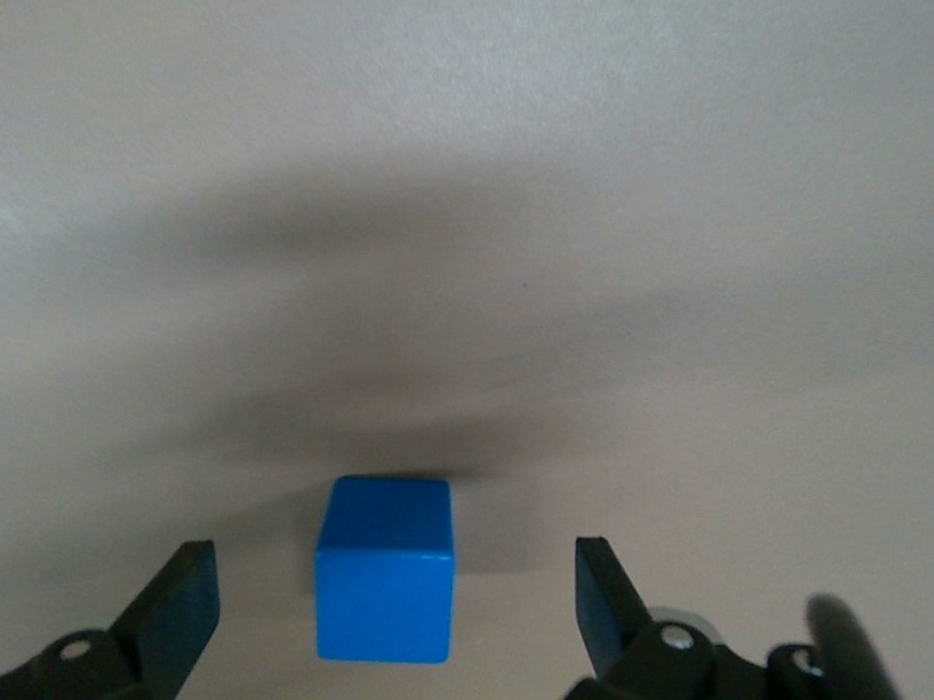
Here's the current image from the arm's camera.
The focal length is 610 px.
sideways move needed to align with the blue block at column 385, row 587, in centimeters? About 0.7 centimeters left.
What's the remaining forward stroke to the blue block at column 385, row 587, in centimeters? Roughly 4.9 centimeters ahead of the tips.
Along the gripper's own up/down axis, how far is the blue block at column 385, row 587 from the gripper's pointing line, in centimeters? Looks like 4.0 centimeters down.
